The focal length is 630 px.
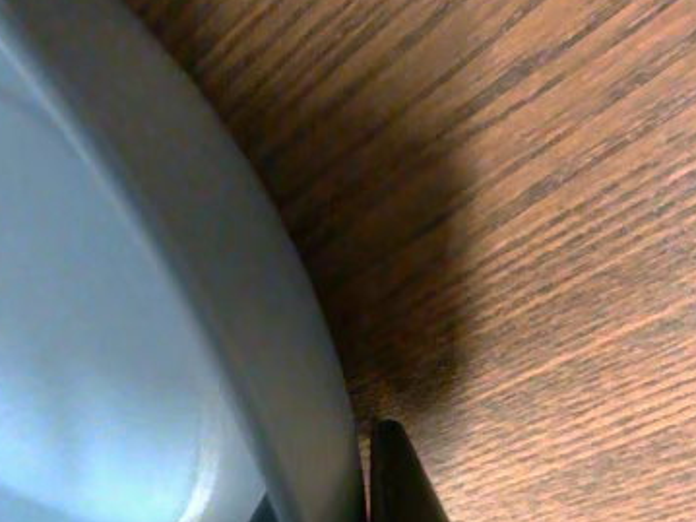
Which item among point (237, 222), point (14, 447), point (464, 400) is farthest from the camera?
point (14, 447)

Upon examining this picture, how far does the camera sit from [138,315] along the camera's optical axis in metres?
0.11

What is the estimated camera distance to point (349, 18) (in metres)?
0.08

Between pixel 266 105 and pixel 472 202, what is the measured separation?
3.3cm

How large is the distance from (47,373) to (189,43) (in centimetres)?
7.1

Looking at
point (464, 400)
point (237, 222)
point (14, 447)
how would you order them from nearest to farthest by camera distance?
point (237, 222), point (464, 400), point (14, 447)

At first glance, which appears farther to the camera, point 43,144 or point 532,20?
point 43,144

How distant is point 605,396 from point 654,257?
0.02 meters

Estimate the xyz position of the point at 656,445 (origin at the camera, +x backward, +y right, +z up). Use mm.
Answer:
(-92, 44, -26)

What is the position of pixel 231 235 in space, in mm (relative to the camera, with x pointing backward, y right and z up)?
(-68, -13, 3)

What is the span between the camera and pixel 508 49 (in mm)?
78

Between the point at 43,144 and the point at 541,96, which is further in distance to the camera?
the point at 43,144

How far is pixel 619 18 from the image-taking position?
73 mm

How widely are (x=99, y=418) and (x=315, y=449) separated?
0.228 feet

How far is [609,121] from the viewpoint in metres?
0.08

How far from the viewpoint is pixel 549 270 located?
0.09 m

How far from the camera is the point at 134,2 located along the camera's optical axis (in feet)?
0.30

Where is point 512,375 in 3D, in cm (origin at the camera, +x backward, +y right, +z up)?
(-9.5, 2.4, -1.7)

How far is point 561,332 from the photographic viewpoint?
9.0cm

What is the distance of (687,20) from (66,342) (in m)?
0.11

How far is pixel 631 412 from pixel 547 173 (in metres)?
0.04

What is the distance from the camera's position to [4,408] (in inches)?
5.11

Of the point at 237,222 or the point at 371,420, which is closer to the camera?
the point at 237,222
